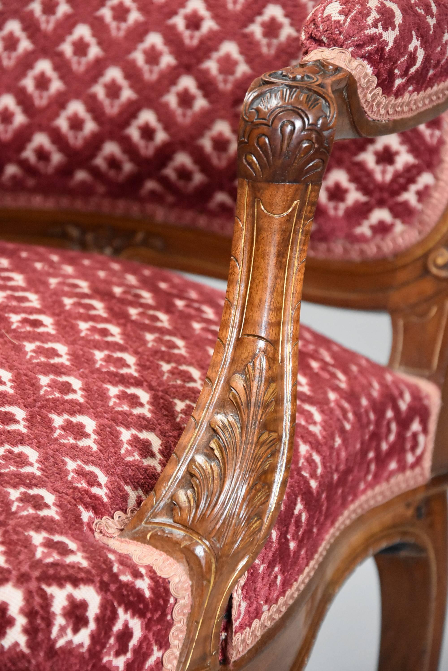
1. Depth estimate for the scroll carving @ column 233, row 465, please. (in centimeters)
64.4
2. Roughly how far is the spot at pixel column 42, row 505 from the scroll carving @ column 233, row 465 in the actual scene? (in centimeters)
10.9
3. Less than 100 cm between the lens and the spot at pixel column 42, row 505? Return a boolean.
True
